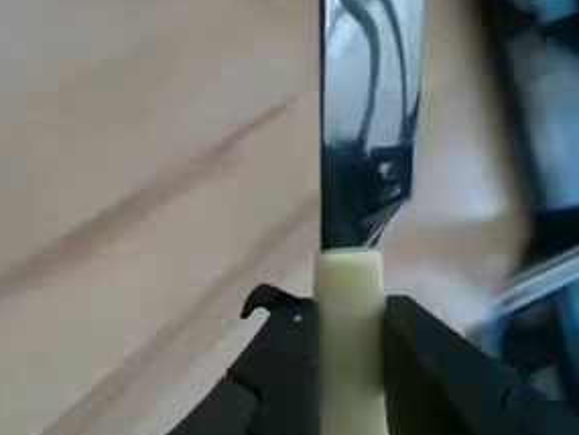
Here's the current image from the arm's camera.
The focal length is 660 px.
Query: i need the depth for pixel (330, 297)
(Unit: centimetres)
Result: Approximately 10 cm
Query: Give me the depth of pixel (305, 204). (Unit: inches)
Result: Approximately 13 in
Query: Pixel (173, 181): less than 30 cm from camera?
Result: Yes
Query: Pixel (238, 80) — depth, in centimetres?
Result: Approximately 29 cm
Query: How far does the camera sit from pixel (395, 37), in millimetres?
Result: Approximately 106 mm
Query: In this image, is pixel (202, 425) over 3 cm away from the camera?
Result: Yes
